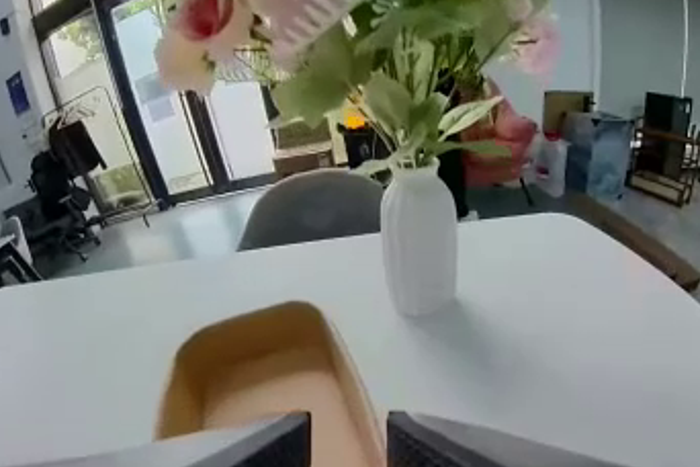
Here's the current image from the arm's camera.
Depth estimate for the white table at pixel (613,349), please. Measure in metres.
The depth is 0.191 metres.
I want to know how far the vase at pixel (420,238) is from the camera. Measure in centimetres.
Looks like 21.8 centimetres.
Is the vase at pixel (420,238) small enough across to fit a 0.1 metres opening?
yes
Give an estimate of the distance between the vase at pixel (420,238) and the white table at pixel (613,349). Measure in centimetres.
Approximately 17.7 centimetres.
